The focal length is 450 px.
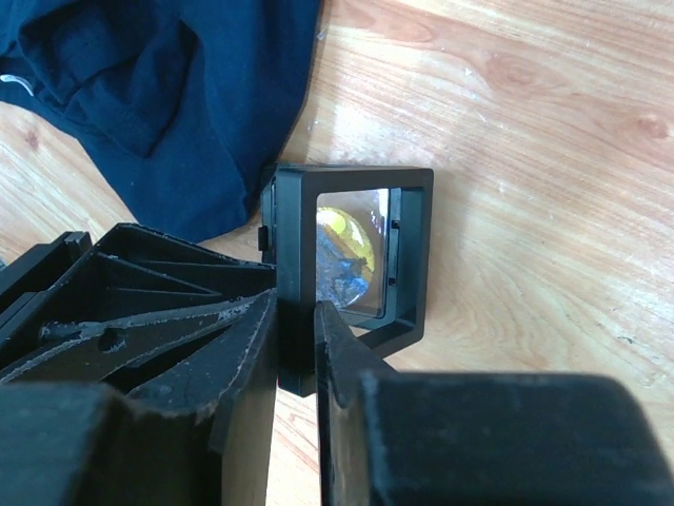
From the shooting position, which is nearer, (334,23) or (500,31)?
(500,31)

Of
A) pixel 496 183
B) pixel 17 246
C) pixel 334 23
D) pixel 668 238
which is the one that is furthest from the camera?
pixel 17 246

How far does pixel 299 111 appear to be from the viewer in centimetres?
20.5

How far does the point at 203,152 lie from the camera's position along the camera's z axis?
23.2 centimetres

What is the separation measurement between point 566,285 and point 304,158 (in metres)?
0.121

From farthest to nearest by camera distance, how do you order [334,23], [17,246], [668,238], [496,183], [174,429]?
[17,246] → [334,23] → [496,183] → [668,238] → [174,429]

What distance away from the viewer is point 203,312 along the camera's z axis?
0.156 meters

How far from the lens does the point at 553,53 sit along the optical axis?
159mm

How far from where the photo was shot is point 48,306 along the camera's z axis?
13.7cm

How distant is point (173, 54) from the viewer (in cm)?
22.3

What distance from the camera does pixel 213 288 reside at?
0.579ft

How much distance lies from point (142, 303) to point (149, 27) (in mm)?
143

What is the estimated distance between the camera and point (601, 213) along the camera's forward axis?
15.9 centimetres

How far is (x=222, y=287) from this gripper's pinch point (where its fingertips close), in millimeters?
44

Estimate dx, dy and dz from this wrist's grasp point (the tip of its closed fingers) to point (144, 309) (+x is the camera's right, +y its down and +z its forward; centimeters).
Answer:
(-5.7, 0.4, 1.4)

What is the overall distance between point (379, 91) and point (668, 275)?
124mm

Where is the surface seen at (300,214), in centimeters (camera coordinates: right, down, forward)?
(-1.0, -1.1, 12.6)

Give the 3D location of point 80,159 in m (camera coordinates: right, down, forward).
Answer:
(-0.174, -0.063, 0.295)

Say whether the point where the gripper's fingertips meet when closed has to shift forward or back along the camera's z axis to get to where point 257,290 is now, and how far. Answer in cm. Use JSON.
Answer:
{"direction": "forward", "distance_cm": 3.0}

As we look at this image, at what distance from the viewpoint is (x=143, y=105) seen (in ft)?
0.738

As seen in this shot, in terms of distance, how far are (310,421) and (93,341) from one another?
131mm

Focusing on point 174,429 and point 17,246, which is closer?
point 174,429

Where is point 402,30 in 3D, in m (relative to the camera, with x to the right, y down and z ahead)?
(0.026, -0.090, 0.182)

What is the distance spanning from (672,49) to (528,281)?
0.282ft

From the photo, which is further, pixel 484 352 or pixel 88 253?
pixel 484 352

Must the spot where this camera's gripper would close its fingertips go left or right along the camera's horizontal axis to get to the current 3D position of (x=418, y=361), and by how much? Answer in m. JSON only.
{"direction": "right", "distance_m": 0.049}
